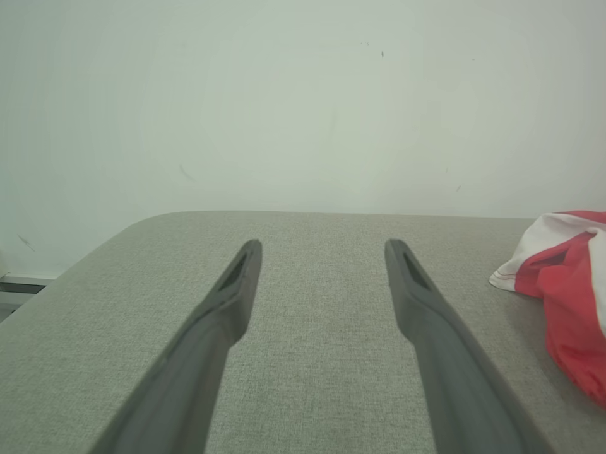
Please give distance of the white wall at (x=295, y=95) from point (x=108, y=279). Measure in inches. I'd say 17.4 inches.
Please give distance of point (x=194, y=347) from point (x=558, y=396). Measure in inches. I'd say 10.3 inches.
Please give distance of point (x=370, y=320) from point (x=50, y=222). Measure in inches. I'd say 33.1 inches.
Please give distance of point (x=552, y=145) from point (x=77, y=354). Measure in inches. I'd say 31.7 inches.
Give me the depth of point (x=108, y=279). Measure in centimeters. Somewhere near 35.5 centimeters.
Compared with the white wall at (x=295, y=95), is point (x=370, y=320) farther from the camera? no
